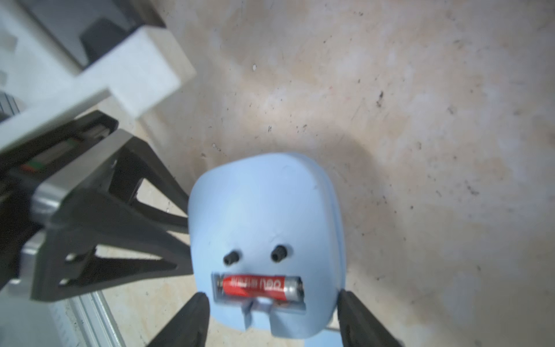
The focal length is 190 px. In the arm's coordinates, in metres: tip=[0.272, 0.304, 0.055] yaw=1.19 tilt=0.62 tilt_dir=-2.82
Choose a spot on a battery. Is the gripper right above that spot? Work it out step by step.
Battery: at (261, 286)
Going straight down, the gripper lands at: (275, 294)
Gap right in the picture ≈ -0.007 m
Gap up in the picture ≈ 0.002 m
Picture right, in the arm's axes = (cos(yaw), sin(yaw)) = (cos(1.19), sin(1.19)) = (0.372, 0.928)
Picture up, in the arm's axes = (-sin(yaw), cos(yaw)) = (-0.928, 0.372)
Move = gap right × picture right + gap up × picture up = -0.007 × (0.372, 0.928) + 0.002 × (-0.928, 0.372) = (-0.004, -0.006) m
Goal = tip + move = (0.272, 0.304) + (-0.004, -0.006) = (0.268, 0.298) m
Distance to move = √((-0.004)² + (-0.006)²) = 0.007 m
Lined up (within 0.02 m)? 0.007 < 0.02, so yes
